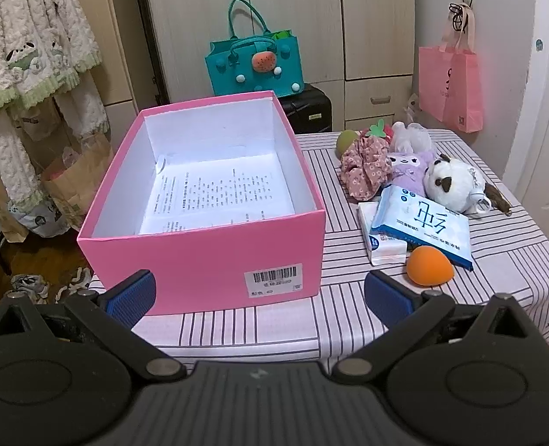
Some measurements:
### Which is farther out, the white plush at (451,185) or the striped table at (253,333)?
white plush

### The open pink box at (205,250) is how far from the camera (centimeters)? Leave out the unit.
24.2

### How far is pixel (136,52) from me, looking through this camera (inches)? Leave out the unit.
43.9

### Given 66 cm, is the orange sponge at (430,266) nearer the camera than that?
yes

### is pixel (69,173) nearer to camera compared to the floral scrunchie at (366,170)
no

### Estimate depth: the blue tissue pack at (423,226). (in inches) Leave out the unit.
12.7

